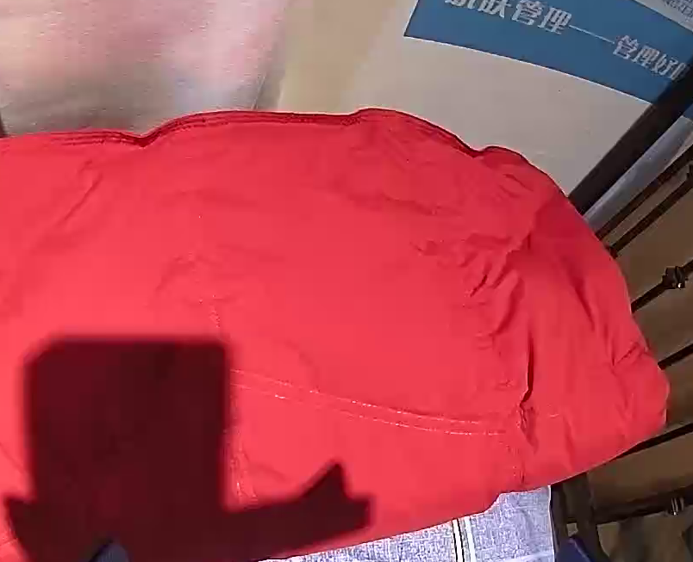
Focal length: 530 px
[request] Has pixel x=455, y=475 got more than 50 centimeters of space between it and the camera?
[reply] no
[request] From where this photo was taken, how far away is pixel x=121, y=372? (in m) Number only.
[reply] 0.221
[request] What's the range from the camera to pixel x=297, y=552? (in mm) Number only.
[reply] 235
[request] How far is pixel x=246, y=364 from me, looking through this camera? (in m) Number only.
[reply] 0.234
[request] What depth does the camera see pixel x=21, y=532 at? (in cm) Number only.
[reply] 19.6
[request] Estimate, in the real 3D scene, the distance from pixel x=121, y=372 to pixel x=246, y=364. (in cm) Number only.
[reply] 5.8
